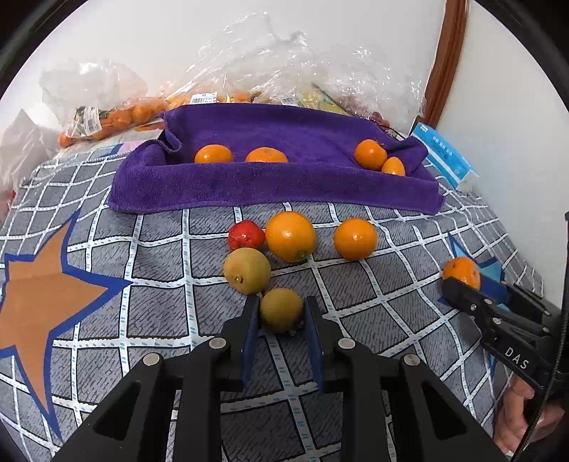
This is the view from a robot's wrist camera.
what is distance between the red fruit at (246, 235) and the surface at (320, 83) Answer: 0.383 metres
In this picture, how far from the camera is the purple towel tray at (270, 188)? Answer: 0.174 metres
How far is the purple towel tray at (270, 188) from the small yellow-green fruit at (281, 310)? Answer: 0.105 metres
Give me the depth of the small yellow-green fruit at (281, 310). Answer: 0.106 metres
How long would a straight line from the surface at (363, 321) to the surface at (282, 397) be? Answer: 0.069 metres
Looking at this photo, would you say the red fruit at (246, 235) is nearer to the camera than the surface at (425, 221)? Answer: yes
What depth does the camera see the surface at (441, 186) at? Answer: 0.283 metres
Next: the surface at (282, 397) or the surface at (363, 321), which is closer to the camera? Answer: the surface at (282, 397)
